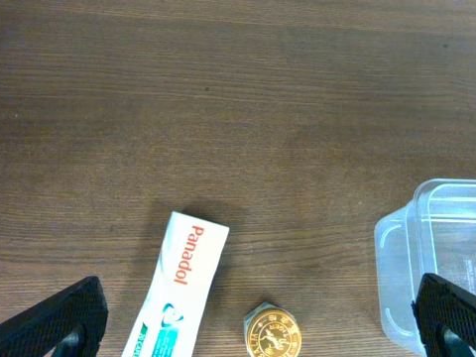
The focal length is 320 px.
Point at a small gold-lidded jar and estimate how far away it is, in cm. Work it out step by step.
Pixel: (273, 331)
Endpoints: (244, 329), (298, 329)
Apparent size = 298 - 244 = 54 px
Real size: about 3.9 cm
Distance from the camera = focal length * real size / apparent size = 320 * 3.9 / 54 = 23.1 cm
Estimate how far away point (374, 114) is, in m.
0.355
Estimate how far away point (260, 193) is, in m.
0.313
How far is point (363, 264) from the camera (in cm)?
30.2
